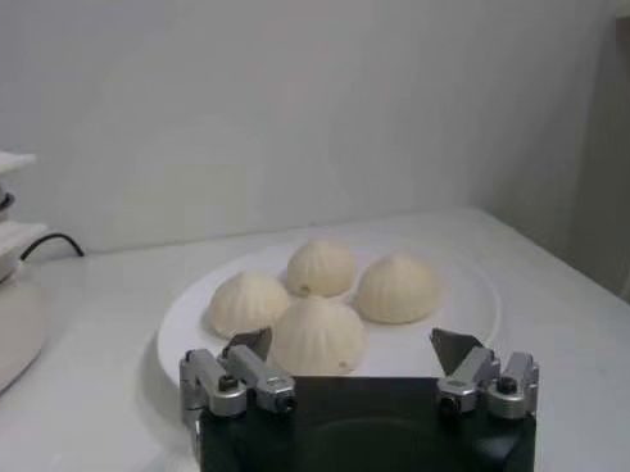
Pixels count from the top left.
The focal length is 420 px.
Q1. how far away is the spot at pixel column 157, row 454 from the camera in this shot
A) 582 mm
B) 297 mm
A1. B

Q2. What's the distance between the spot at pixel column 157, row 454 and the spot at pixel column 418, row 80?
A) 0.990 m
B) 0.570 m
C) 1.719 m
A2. B

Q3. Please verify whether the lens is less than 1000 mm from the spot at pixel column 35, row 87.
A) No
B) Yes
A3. B

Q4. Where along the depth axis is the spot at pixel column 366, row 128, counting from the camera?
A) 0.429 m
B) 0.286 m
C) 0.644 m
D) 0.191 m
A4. C

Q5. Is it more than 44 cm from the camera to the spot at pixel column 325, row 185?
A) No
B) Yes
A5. B

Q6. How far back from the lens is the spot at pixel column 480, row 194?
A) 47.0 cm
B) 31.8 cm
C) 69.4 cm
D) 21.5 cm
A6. C

